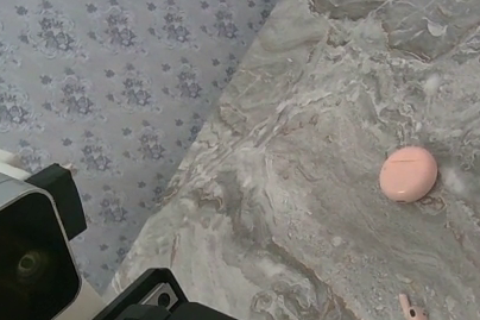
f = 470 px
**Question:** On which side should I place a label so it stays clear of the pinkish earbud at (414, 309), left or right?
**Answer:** left

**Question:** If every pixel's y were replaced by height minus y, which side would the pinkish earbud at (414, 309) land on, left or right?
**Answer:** right

